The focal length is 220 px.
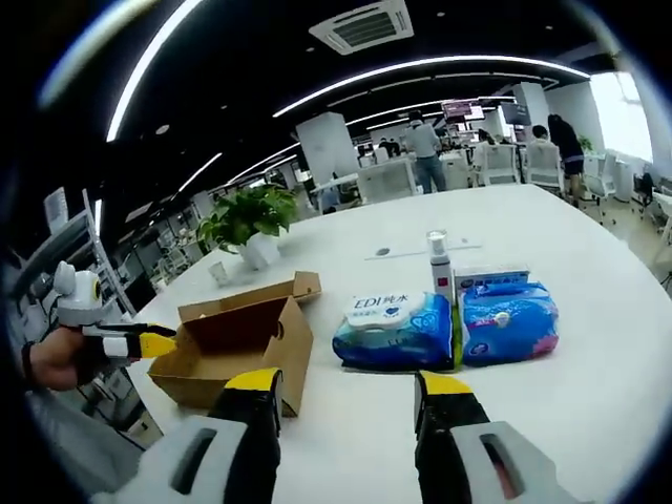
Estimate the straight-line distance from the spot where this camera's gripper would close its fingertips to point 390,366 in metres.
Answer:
0.156

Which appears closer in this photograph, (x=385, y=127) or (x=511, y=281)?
(x=511, y=281)

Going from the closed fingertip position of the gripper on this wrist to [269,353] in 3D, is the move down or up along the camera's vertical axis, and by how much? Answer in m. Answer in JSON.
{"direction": "down", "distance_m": 0.038}

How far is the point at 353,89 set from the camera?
12.345 ft

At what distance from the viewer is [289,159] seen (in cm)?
506.9

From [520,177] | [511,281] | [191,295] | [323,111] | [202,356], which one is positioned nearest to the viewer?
[511,281]

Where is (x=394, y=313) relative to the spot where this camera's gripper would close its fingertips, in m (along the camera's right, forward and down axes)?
(0.043, 0.126, -0.005)

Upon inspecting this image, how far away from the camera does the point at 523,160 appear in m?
1.847

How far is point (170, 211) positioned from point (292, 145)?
149.93 inches

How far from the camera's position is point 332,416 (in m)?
0.222

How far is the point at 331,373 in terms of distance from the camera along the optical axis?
0.937 ft

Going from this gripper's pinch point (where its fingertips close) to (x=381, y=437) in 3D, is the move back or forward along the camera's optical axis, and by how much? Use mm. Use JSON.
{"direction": "forward", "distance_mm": 55}

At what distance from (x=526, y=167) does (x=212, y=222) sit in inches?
122.99

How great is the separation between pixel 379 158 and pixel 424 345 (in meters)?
5.606

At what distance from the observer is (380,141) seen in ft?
16.989

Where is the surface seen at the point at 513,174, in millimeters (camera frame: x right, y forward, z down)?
(1983, 1922, -1143)

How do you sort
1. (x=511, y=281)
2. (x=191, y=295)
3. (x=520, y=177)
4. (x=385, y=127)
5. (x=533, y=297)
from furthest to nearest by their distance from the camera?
(x=385, y=127) → (x=520, y=177) → (x=191, y=295) → (x=511, y=281) → (x=533, y=297)

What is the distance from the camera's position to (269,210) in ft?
2.306

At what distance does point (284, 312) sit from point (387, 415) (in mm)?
185

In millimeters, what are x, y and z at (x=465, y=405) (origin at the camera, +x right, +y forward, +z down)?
(48, 69, 55)

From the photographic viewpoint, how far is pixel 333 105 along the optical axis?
428.0 centimetres

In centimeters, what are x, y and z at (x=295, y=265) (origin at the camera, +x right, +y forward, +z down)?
(-16.6, 69.1, -1.6)

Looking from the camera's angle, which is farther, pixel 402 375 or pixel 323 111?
pixel 323 111

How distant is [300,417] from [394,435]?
0.119m

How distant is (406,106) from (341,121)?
1.723 meters

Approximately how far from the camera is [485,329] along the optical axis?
8.07 inches

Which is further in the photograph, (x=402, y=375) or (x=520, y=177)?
(x=520, y=177)
